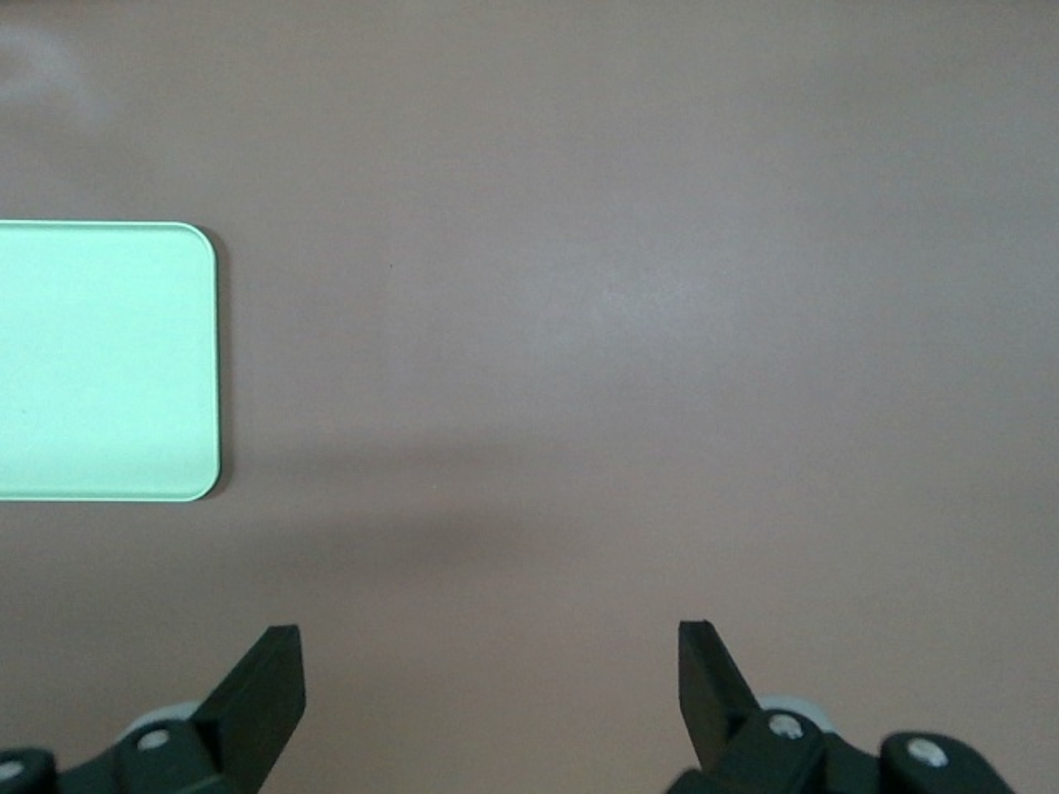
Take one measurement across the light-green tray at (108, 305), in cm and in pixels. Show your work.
Real size ≈ 26.5 cm
Opposite edges: (110, 224), (110, 500)
Size in pixels = 500 − 224 = 276 px
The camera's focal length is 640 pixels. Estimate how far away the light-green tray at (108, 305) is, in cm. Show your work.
Distance from the camera = focal length × real size / size in pixels = 640 × 26.5 / 276 = 61.4 cm
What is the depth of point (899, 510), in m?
0.62
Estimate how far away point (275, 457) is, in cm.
61.8
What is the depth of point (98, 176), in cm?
60.2
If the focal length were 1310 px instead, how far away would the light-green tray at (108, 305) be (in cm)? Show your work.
Distance from the camera = focal length × real size / size in pixels = 1310 × 26.5 / 276 = 125.8 cm
